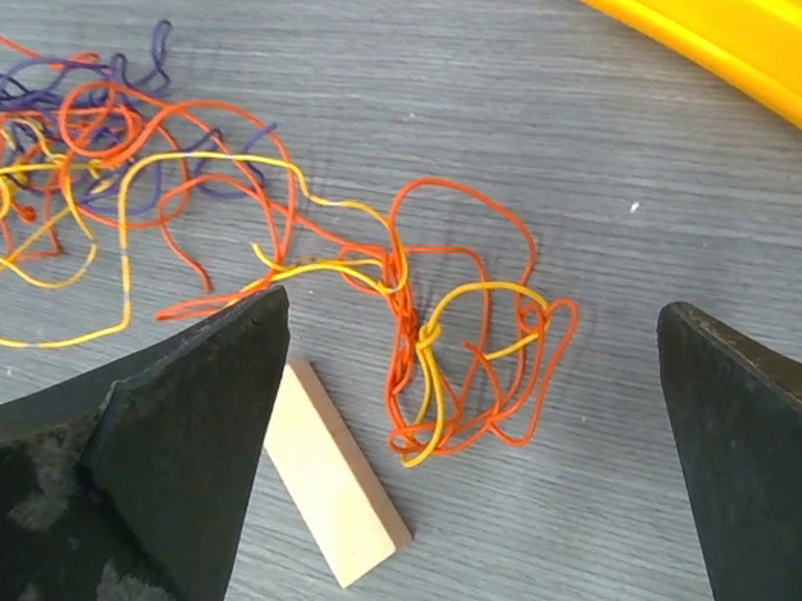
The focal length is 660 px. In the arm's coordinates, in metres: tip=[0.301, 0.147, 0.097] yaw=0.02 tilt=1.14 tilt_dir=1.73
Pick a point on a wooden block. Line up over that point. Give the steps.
Wooden block: at (359, 531)
Going straight down, the gripper lands at: (542, 339)
Offset right in the picture ~ -0.062 m
Offset up in the picture ~ -0.063 m
Picture right, in the arm's axes = (cos(yaw), sin(yaw)) = (cos(0.02), sin(0.02)) = (1.000, 0.020)
Picture up, in the arm's axes = (-sin(yaw), cos(yaw)) = (-0.020, 1.000)
Move = offset right * picture right + offset up * picture up = -0.062 * (1.000, 0.020) + (-0.063) * (-0.020, 1.000) = (-0.061, -0.064) m
Target = tip + move = (0.301, 0.147) + (-0.061, -0.064) = (0.240, 0.083) m
Length of the move = sqrt((-0.061)**2 + (-0.064)**2) = 0.088 m
Lined up before the move (within 0.02 m)? 0.088 >= 0.02, so no
